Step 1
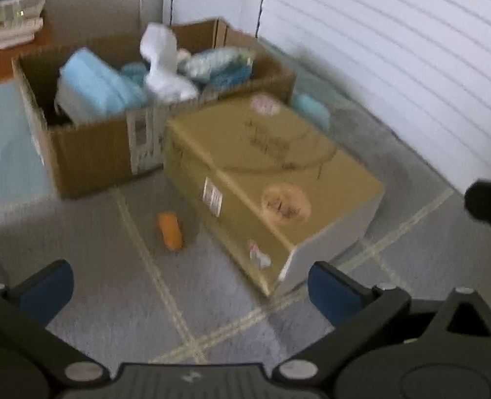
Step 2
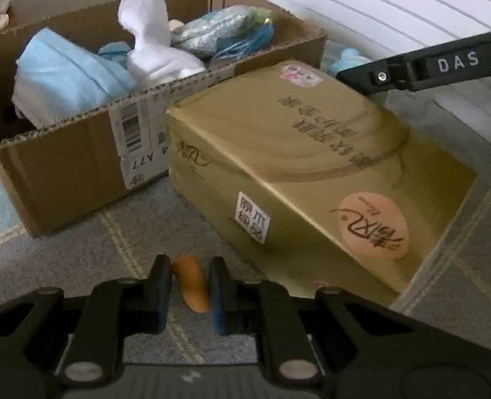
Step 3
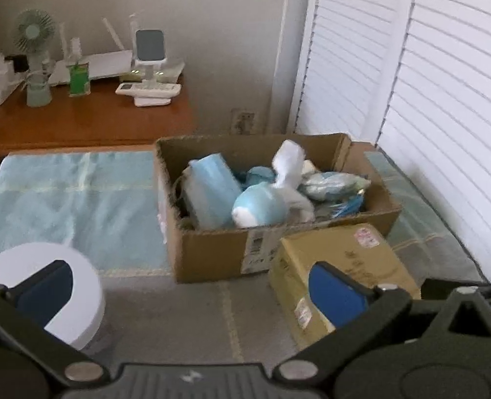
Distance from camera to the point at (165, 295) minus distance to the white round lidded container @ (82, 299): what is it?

0.094 meters

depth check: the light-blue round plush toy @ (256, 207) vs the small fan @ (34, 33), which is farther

the small fan

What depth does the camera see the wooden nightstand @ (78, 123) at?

0.629 meters

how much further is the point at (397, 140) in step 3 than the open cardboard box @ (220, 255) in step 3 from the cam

0.256 meters

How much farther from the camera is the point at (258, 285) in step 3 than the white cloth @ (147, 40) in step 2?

0.125 meters

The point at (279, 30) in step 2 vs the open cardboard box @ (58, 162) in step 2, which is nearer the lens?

the open cardboard box @ (58, 162) in step 2

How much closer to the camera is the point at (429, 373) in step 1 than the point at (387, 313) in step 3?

0.025 meters

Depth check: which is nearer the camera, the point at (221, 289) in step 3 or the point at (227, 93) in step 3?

the point at (221, 289) in step 3

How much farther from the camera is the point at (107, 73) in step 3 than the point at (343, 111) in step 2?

0.594 meters

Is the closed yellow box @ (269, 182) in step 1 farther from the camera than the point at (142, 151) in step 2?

yes

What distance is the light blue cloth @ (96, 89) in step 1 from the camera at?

0.261 meters

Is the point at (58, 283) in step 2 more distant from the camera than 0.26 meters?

no

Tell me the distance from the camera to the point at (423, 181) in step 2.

0.147 meters

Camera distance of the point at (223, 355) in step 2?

0.151 meters

